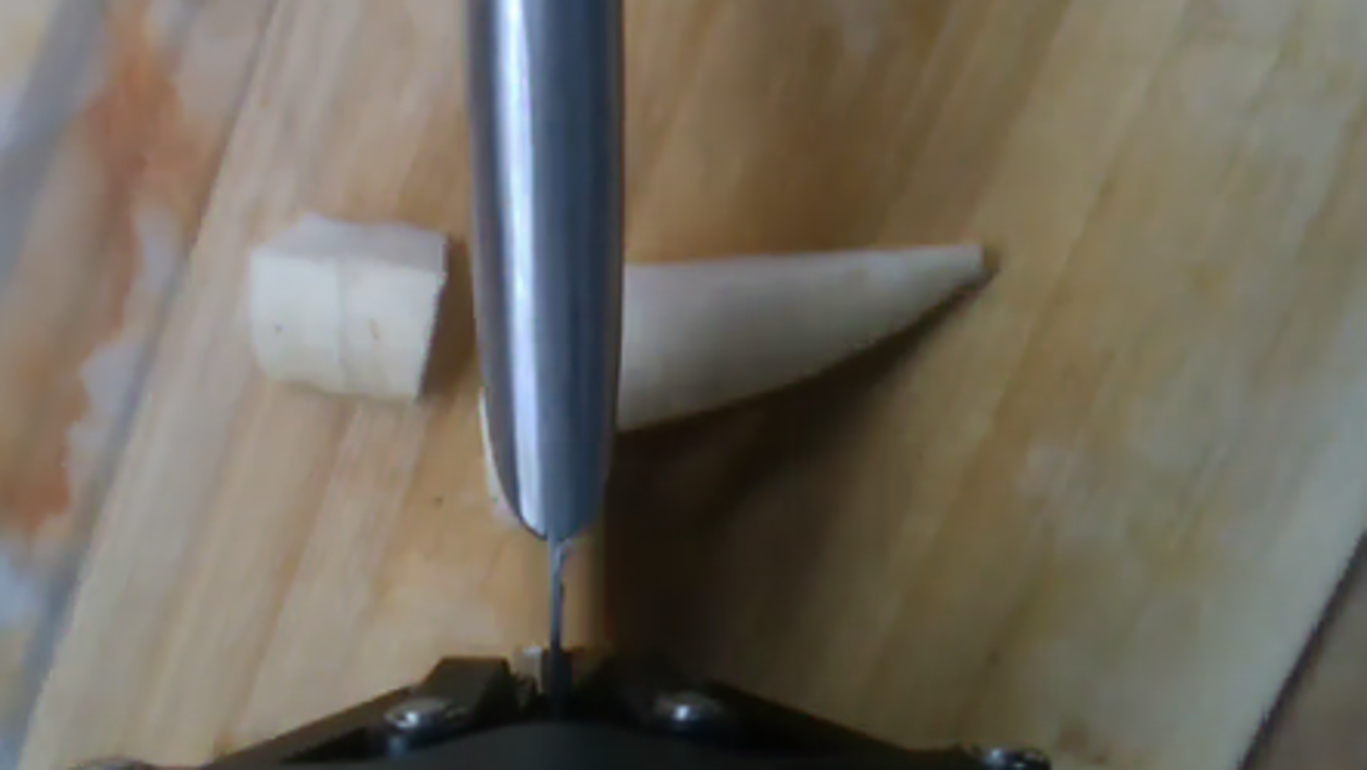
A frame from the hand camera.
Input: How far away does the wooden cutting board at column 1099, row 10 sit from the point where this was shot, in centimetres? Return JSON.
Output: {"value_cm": 30.5}
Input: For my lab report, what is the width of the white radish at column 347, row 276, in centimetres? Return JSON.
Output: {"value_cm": 4.2}
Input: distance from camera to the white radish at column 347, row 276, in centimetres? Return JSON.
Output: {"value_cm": 30.3}
